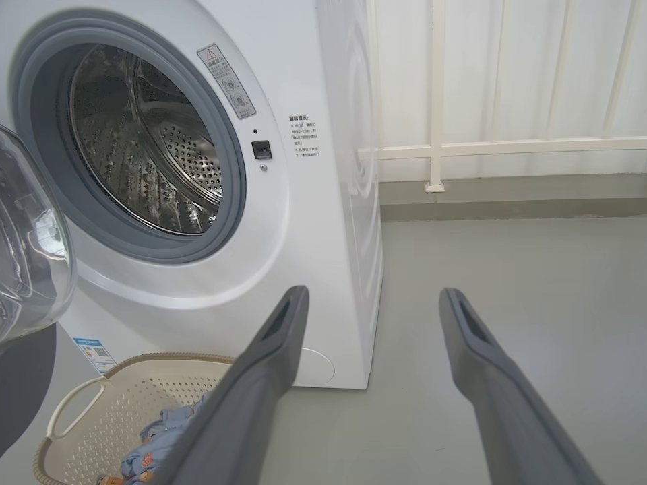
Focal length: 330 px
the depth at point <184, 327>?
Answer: about 0.599 metres
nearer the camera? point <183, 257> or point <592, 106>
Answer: point <183, 257>
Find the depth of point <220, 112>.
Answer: about 0.406 metres
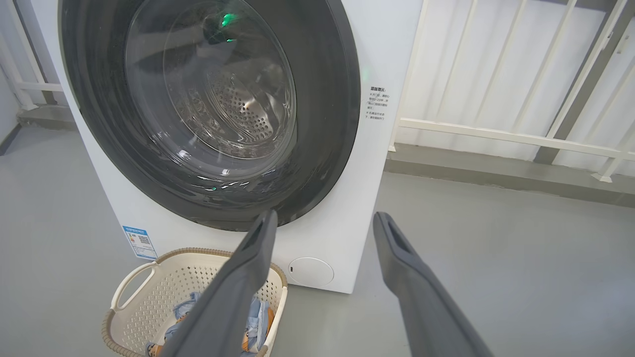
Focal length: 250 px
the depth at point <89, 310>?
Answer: about 0.520 metres
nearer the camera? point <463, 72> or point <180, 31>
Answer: point <180, 31>
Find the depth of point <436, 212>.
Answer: about 0.952 metres
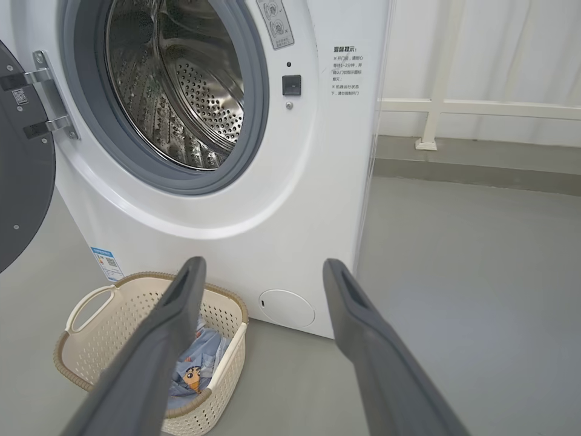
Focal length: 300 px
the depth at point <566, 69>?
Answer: about 0.944 metres
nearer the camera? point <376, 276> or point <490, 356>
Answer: point <490, 356>
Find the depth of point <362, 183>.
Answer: about 0.373 metres
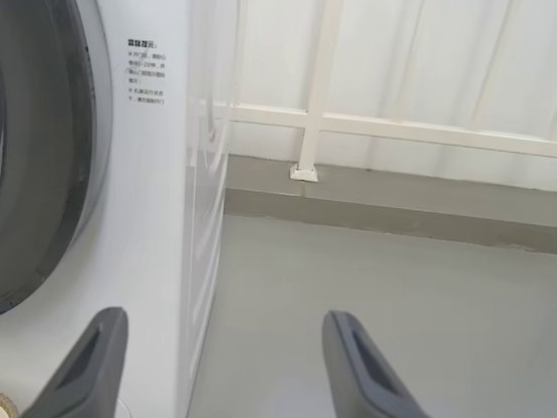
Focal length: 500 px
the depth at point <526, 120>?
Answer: about 1.276 metres
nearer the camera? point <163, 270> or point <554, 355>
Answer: point <163, 270>
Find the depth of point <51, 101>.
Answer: about 0.342 metres
